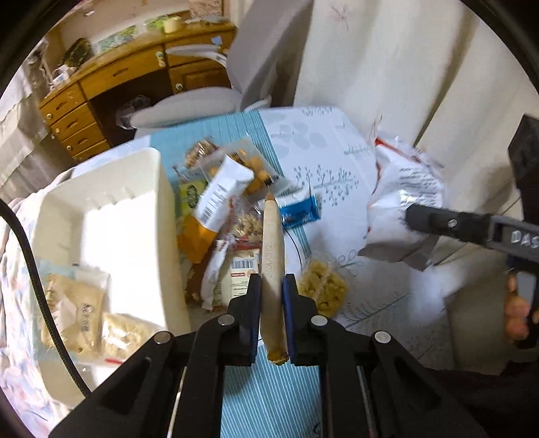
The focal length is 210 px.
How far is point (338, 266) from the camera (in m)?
0.266
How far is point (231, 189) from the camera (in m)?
0.224
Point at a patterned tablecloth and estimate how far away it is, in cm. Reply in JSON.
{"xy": [337, 162], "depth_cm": 34.0}
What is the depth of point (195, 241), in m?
0.238
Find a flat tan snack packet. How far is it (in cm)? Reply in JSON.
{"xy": [274, 249], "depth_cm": 13.8}
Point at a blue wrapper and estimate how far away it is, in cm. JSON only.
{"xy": [300, 211], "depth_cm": 26.6}
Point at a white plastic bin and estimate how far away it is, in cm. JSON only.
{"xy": [111, 219], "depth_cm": 26.3}
